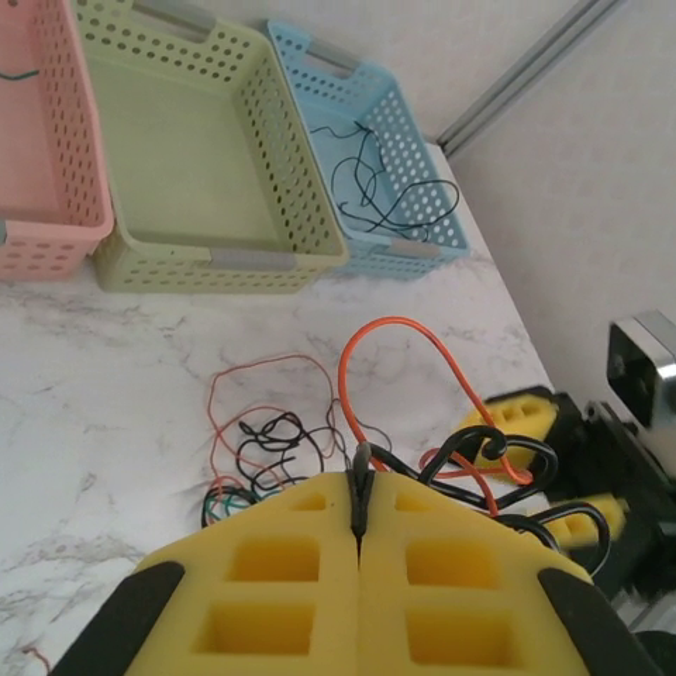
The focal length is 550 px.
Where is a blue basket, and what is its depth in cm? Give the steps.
Location: (344, 92)
Endpoints: (344, 54), (409, 278)
Span in the image = √((409 - 344)² + (278 - 54)²) = 233 px
True span ≈ 30.3 cm
Distance = focal length × true span / span in the image = 550 × 30.3 / 233 = 71.5 cm
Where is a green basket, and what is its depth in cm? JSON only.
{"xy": [224, 210], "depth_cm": 55.1}
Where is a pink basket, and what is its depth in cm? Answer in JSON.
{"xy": [9, 197], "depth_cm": 41.8}
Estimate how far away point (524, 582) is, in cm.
6.2
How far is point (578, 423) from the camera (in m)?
0.297
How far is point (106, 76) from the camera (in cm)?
53.2
